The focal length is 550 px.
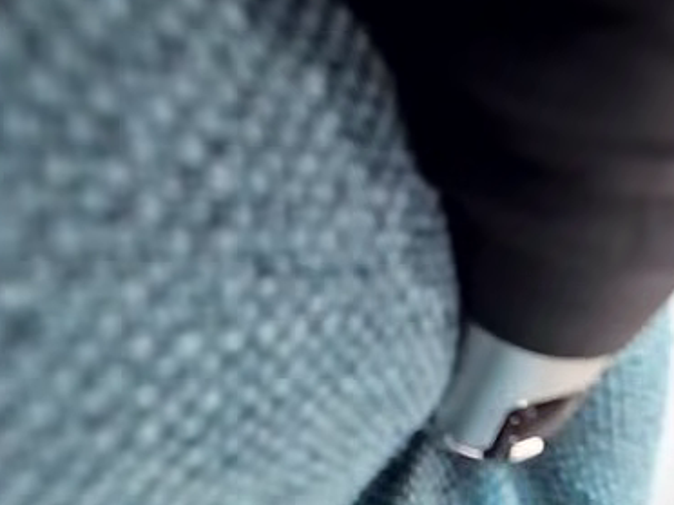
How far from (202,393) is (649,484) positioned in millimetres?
80

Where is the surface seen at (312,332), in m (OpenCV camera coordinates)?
(-0.002, 0.008, 0.052)

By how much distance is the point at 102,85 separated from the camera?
4.3cm

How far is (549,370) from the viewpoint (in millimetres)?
60

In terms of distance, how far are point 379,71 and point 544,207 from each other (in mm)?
20

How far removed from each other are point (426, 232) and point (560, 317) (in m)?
0.016

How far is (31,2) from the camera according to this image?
0.132 ft

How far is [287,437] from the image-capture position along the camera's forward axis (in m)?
0.053

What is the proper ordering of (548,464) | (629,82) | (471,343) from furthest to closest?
(548,464) > (471,343) > (629,82)

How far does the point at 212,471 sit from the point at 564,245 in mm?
38

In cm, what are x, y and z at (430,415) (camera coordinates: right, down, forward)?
(1.2, 2.2, 7.2)

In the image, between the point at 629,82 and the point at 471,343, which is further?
the point at 471,343

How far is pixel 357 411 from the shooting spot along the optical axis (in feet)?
0.186

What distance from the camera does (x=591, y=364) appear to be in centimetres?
6.0

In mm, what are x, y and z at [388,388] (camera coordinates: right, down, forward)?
(6, 15, 58)

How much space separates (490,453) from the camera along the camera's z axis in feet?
0.236

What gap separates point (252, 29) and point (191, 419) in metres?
0.033

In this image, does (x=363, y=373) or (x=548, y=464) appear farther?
(x=548, y=464)

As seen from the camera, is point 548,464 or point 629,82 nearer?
point 629,82

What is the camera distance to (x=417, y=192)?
2.21 inches

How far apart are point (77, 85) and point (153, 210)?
0.010 m

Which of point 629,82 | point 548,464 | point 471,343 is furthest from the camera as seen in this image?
point 548,464

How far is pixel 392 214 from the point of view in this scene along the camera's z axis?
0.180ft
